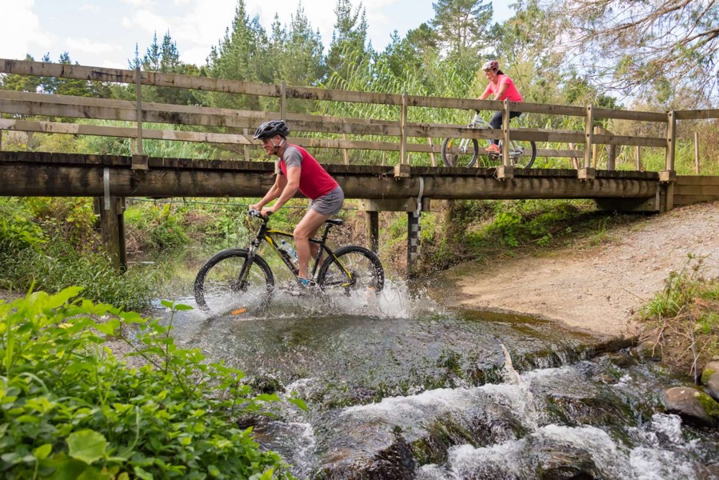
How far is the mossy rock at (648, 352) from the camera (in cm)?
536.3
